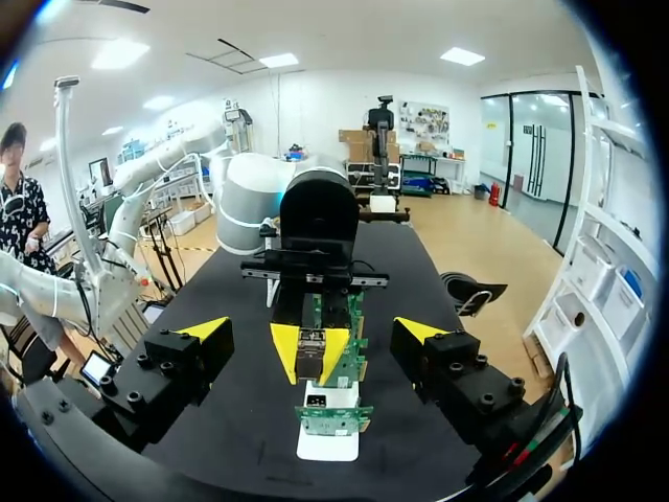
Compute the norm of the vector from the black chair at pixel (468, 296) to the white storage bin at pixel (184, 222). 345.7 centimeters
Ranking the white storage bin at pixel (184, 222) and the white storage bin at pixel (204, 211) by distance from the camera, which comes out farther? the white storage bin at pixel (204, 211)
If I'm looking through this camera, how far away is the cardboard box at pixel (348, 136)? 348.8 centimeters
